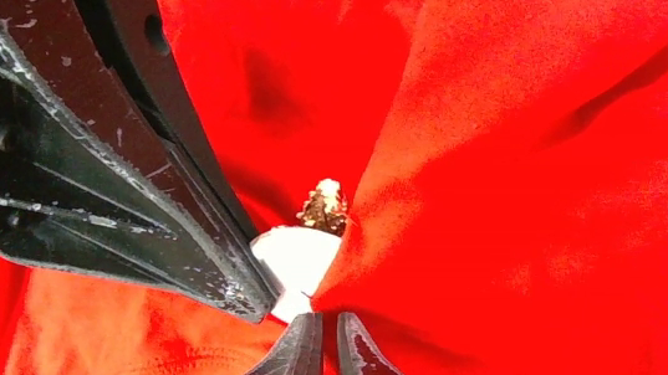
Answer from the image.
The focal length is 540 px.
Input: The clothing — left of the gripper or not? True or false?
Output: False
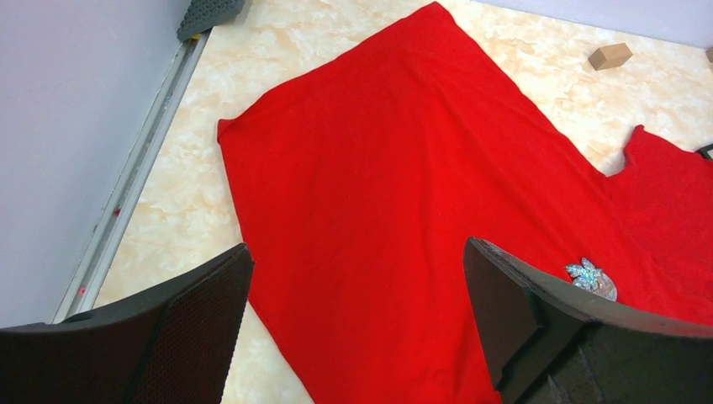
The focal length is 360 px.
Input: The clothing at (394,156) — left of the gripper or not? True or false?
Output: False
